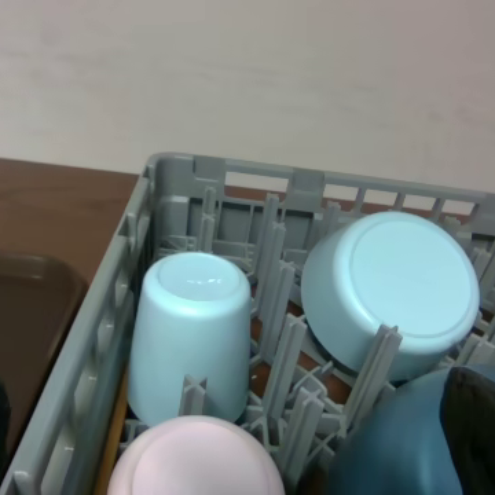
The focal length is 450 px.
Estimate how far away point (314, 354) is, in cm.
33.4
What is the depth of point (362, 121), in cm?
57.1
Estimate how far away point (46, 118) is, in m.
0.579
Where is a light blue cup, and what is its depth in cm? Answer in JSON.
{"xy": [195, 300], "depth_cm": 22.1}
